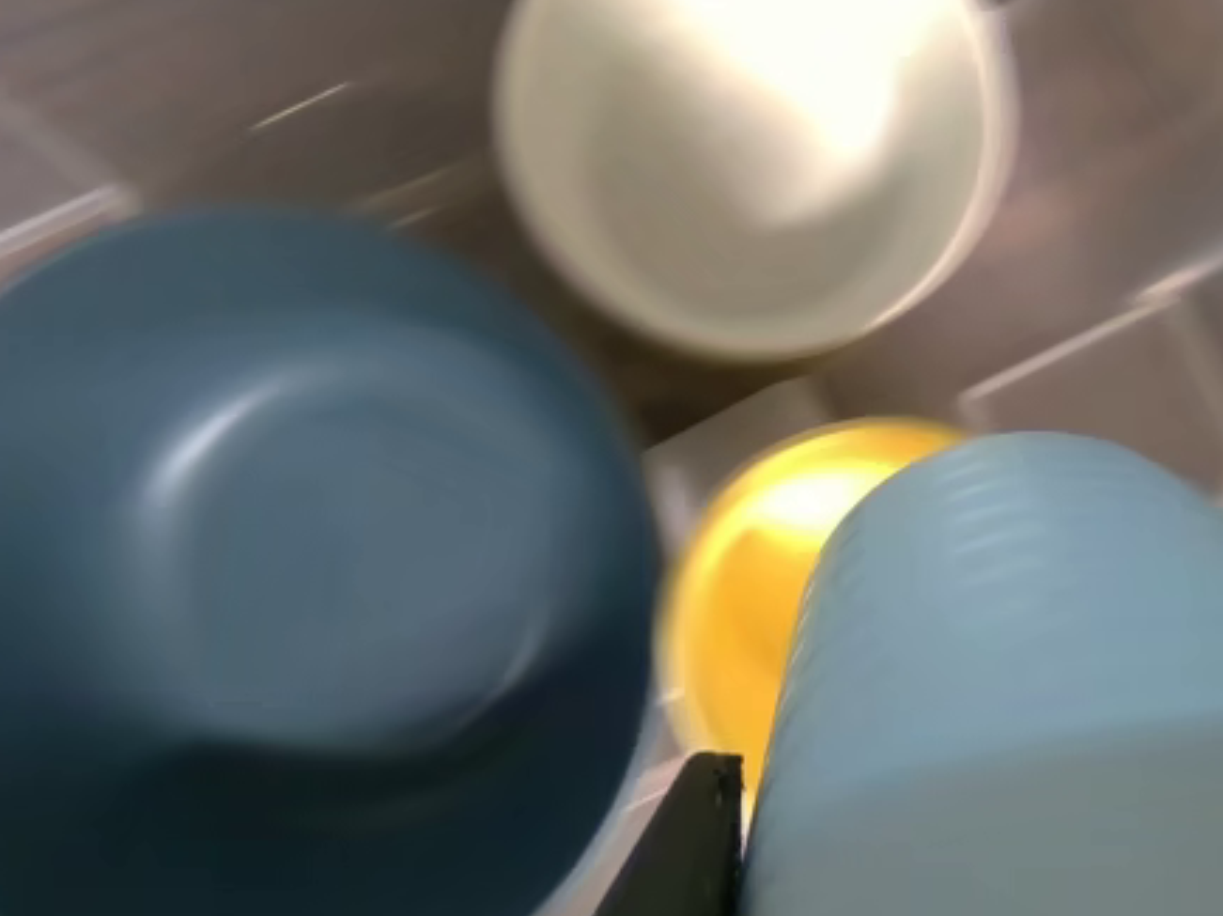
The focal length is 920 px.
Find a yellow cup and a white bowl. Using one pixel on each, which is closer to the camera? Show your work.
Yellow cup: at (781, 503), depth ~ 16.8 cm
White bowl: at (759, 116), depth ~ 25.4 cm
Depths: 16.8 < 25.4
Closer: yellow cup
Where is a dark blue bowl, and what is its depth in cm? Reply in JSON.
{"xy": [252, 567], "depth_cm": 24.7}
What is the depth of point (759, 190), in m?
0.263
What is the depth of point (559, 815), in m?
0.210
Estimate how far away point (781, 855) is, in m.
0.069
